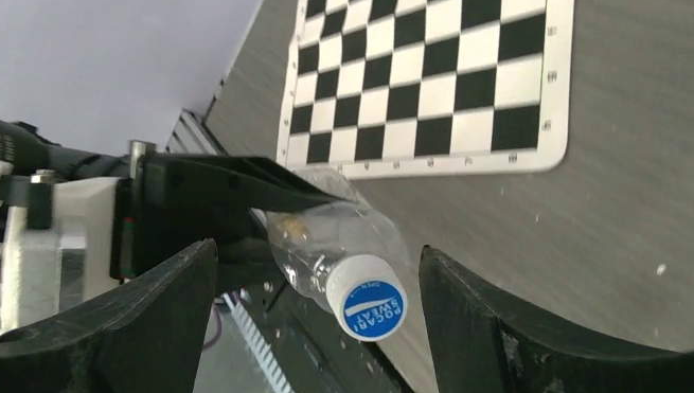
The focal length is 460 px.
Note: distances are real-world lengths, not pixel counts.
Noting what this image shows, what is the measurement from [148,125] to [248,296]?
370 millimetres

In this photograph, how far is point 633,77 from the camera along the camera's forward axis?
0.312 meters

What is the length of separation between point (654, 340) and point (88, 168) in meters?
0.348

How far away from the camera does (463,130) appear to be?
0.391m

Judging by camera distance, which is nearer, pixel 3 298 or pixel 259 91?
pixel 3 298

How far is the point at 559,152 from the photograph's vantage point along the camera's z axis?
33.4 cm

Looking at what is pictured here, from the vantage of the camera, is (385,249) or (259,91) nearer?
(385,249)

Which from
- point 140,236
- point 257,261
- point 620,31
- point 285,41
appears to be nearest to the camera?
point 140,236

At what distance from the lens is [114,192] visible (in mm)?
210

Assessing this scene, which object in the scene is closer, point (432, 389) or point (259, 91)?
point (432, 389)

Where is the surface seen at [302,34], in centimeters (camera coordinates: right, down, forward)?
(-5.6, -20.1, 56.7)

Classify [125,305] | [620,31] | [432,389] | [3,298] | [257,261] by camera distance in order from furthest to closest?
[432,389] → [620,31] → [257,261] → [3,298] → [125,305]

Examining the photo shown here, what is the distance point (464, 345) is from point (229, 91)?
635mm

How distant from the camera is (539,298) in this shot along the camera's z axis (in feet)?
1.077

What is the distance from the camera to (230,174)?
22.9cm

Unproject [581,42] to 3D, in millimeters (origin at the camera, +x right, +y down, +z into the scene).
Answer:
(168, -111, 338)

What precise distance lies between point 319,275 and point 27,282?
115mm

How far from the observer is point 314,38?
0.551m

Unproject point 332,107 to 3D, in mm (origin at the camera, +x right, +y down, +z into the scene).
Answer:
(-17, -98, 508)

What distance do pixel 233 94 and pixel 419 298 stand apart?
42.5 cm

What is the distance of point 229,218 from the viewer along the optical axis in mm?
263

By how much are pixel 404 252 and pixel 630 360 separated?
7.36 inches

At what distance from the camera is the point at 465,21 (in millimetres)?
407
